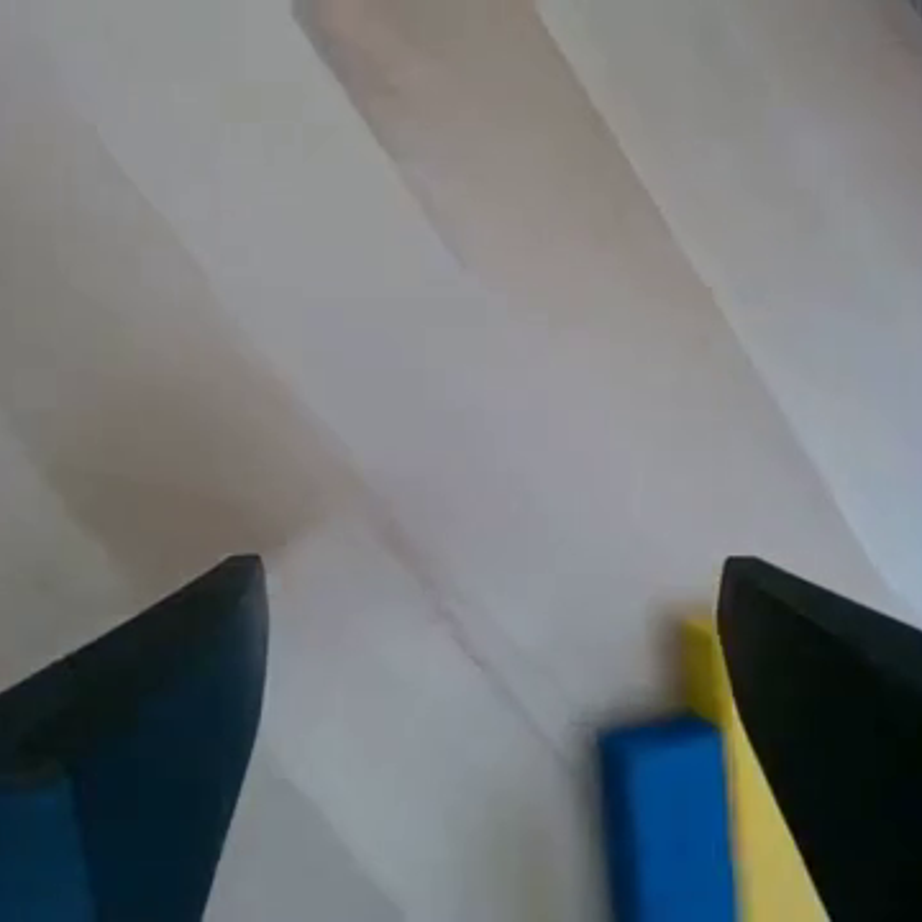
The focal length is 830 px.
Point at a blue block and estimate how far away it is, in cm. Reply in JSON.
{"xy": [662, 756], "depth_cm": 17.6}
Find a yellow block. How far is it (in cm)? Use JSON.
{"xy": [769, 869], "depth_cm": 18.5}
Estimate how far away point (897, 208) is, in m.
0.206
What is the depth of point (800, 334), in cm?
20.0
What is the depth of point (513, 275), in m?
0.181
